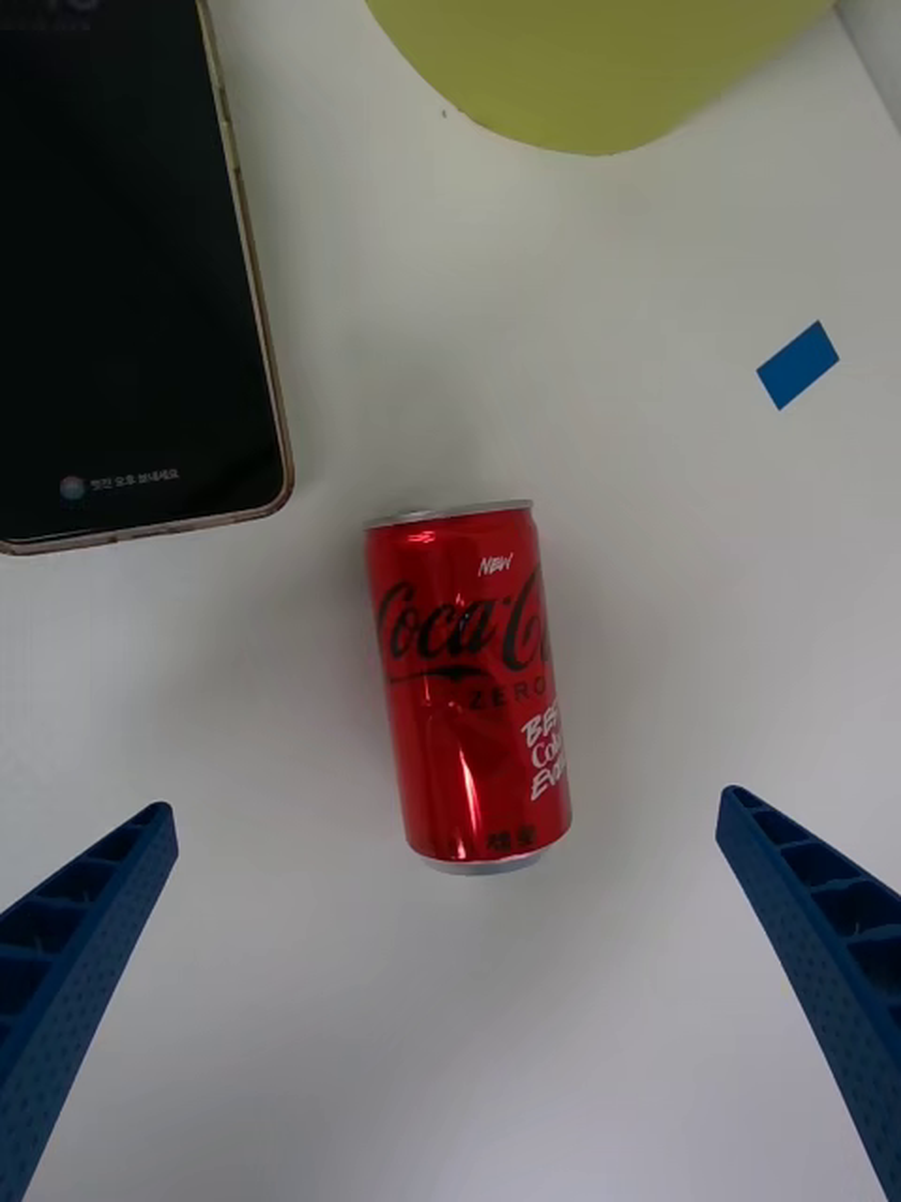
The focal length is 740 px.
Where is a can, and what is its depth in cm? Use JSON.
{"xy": [466, 686], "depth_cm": 20.4}
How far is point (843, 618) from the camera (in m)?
0.307
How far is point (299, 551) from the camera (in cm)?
23.8
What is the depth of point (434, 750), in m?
0.209
